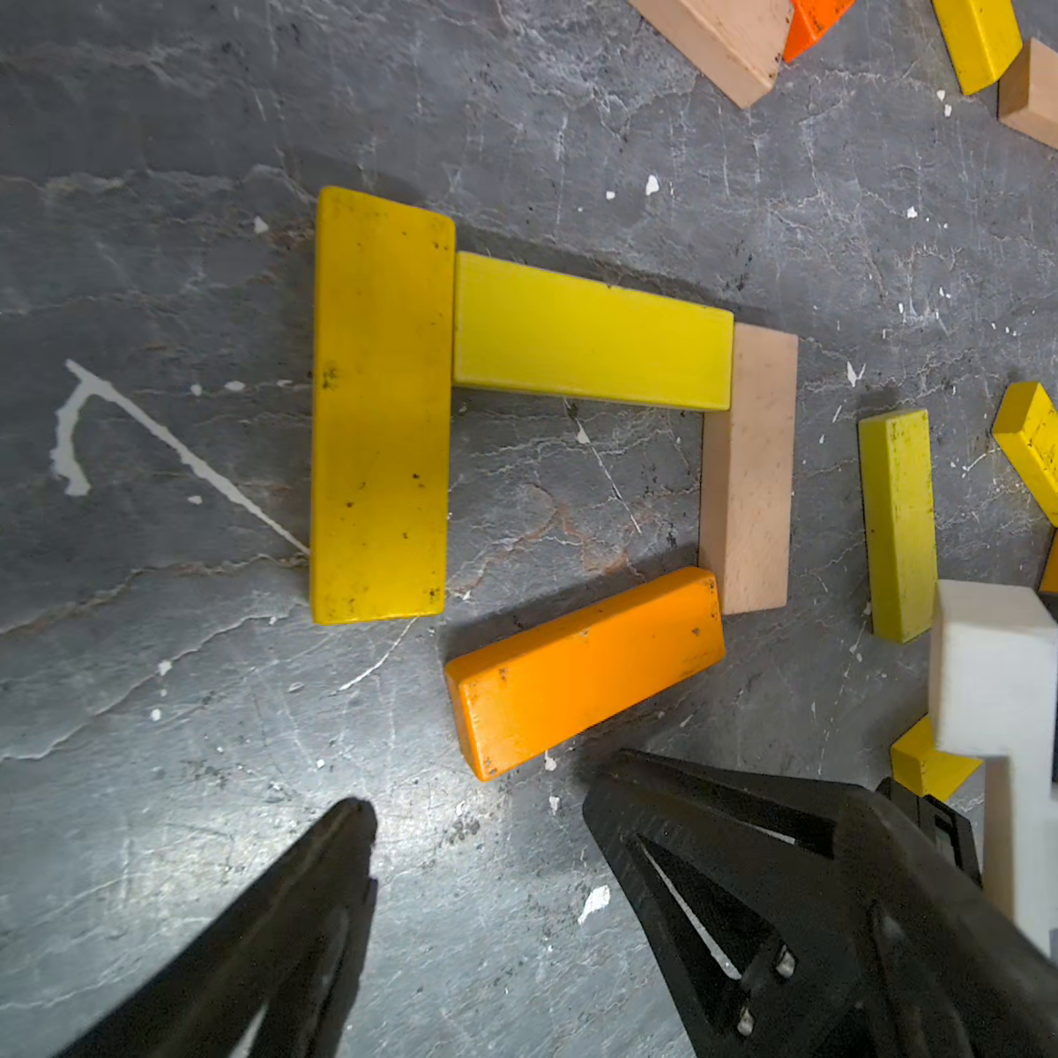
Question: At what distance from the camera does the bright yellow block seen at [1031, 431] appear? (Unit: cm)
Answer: I'd estimate 29.0 centimeters.

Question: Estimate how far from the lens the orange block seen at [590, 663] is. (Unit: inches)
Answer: I'd estimate 6.6 inches.

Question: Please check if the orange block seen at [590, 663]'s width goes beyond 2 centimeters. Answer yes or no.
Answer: yes

